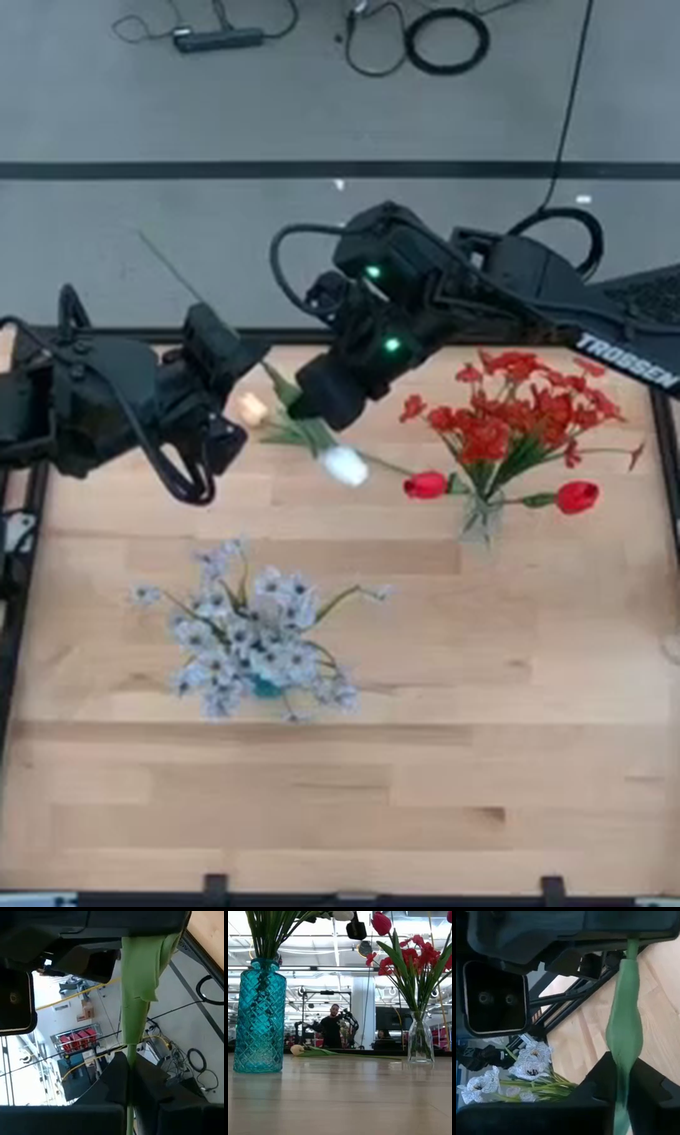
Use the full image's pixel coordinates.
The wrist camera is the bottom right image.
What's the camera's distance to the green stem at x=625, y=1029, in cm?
8.0 cm.
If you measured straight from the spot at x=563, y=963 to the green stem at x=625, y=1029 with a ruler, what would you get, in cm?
6.6 cm.
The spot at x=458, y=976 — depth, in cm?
12.6 cm.
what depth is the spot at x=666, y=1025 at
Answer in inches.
16.3 in.
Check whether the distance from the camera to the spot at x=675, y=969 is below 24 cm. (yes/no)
No.
